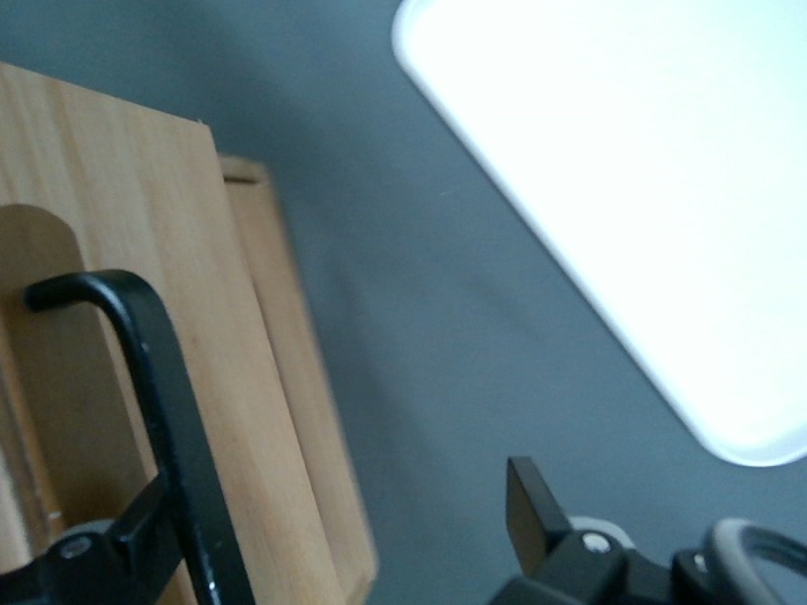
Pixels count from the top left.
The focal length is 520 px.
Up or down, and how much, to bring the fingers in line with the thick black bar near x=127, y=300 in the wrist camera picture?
55 mm up
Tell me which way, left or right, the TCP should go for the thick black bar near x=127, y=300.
left
